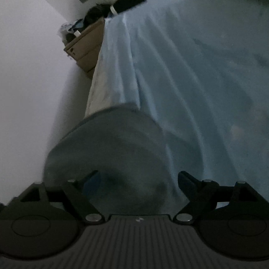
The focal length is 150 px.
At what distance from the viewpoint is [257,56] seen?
268 millimetres

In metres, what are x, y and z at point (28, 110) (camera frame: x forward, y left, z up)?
(0.707, 0.588, 0.135)

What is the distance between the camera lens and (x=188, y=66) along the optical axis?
36.5 cm

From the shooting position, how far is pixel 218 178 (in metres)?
0.22

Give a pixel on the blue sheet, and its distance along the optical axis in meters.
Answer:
[213, 83], 0.307 meters

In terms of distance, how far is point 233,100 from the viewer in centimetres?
26.6

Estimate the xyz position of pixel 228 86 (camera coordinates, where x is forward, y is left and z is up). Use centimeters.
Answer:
(28.5, -20.5, 10.8)

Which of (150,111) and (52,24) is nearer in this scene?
(150,111)

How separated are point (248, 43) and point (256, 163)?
355mm

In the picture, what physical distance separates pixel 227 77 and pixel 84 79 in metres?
1.23

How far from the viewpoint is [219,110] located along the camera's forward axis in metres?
0.28

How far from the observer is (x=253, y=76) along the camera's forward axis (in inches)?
10.14

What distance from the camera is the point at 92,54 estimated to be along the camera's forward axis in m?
1.13

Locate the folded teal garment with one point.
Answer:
(110,149)

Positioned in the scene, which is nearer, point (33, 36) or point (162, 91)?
point (162, 91)

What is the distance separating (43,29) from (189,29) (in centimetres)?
110.5

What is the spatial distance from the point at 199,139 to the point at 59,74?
1.09 meters

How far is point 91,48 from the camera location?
1.08 m

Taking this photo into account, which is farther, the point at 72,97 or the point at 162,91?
the point at 72,97
